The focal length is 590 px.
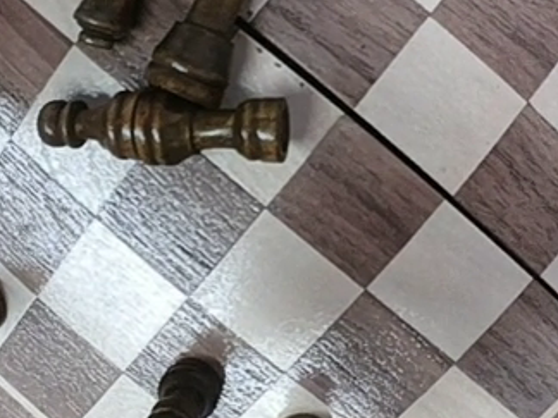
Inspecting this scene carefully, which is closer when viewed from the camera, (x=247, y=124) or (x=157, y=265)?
(x=247, y=124)

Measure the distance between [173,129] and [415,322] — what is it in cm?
7.3

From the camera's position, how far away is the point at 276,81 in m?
0.131

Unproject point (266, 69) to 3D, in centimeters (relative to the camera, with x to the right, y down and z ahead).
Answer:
(-0.3, -3.1, 13.1)

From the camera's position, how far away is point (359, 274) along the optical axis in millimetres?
138

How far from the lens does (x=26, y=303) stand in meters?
0.148

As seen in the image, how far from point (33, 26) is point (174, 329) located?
0.084 m

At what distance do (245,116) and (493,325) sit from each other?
7.9cm

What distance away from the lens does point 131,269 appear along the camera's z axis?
14.3cm

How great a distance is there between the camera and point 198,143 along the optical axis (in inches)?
4.84

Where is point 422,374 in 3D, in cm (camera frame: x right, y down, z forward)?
(3.6, 4.1, 14.2)

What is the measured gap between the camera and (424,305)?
138 mm

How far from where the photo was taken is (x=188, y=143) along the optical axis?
0.399 feet

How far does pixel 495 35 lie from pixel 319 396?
0.319 feet

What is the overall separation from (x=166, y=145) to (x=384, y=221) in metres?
0.053

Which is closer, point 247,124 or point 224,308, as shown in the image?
point 247,124

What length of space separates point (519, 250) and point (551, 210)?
0.012 metres

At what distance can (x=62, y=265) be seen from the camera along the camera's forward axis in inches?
5.71

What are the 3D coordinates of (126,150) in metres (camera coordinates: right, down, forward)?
(-0.033, -0.012, 0.123)

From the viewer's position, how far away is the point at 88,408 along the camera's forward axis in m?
0.152
